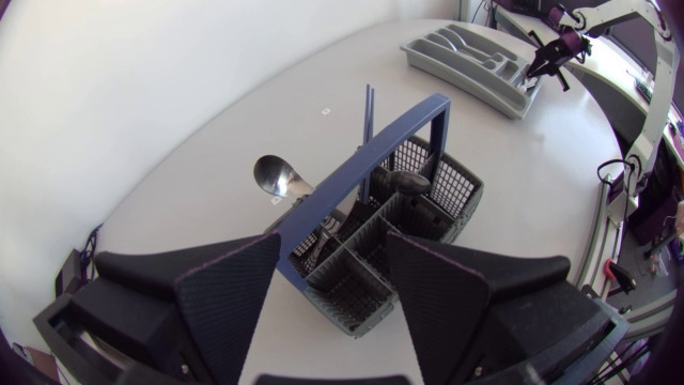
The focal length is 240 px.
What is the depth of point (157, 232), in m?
0.44
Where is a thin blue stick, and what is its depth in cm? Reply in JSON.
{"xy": [368, 113], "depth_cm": 26.5}
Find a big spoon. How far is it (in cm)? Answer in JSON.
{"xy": [273, 173], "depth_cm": 24.5}
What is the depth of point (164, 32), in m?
0.40
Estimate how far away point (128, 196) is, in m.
0.54
